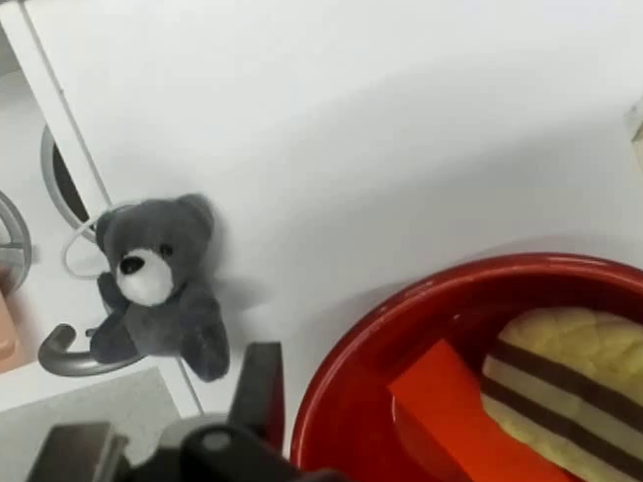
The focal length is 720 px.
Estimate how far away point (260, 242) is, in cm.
27.6
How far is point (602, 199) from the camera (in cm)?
26.2
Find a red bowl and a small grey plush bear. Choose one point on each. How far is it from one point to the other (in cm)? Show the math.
Red bowl: at (364, 441), depth ≈ 27.9 cm
Small grey plush bear: at (153, 234), depth ≈ 24.6 cm
Offset across the image ≈ 10.6 cm
Depth offset = 27.9 − 24.6 = 3.3 cm
Total distance = √(offset across the image² + depth offset²) = √(10.6² + 3.3²) = 11.1 cm
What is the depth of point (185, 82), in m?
0.257
